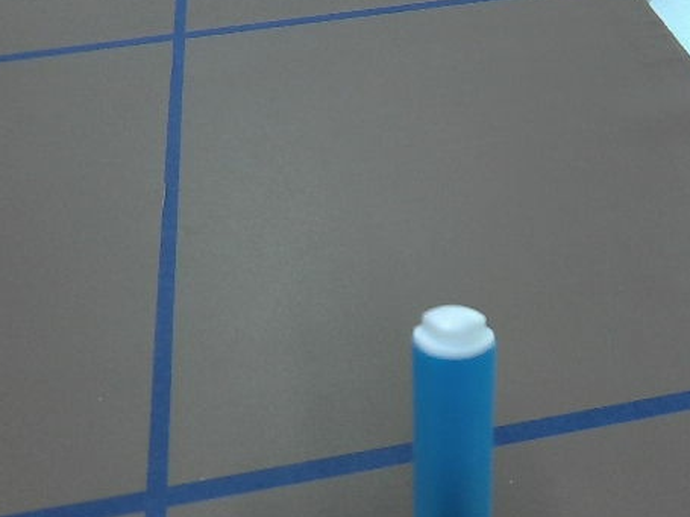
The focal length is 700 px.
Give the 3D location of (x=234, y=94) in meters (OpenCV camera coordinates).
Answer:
(-0.085, -0.126, 0.540)

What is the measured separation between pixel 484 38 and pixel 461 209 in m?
0.194

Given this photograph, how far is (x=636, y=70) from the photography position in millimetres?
525

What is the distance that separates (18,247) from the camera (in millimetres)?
455

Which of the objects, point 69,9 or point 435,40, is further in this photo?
point 69,9

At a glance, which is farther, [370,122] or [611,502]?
[370,122]

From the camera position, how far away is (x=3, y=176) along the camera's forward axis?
49.8cm

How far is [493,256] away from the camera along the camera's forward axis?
0.423 m

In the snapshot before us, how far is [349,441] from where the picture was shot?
35.6 cm

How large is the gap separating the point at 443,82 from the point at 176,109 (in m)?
0.204

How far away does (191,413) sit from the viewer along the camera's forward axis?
1.224 feet

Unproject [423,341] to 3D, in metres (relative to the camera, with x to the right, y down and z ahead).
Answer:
(0.018, 0.019, 0.160)

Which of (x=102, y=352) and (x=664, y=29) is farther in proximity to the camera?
(x=664, y=29)

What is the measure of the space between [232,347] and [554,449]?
17.9 centimetres

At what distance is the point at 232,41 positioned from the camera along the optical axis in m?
0.586

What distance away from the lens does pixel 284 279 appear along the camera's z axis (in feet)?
1.391

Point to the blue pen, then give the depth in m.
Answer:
(452, 460), 0.163 m

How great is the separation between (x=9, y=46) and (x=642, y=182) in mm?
519
